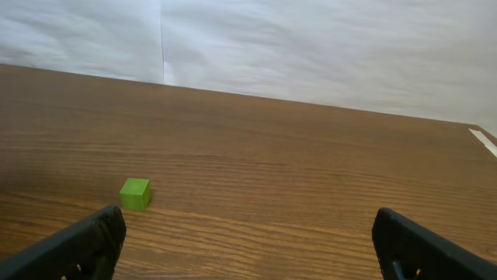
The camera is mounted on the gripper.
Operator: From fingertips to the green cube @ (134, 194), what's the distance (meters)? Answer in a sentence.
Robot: The distance separating the green cube @ (134, 194) from the fingertips is 0.240 m.
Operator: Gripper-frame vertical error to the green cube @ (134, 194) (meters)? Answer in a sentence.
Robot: The up/down move of the end effector in its own frame that lines it up with the green cube @ (134, 194) is 0.120 m down.
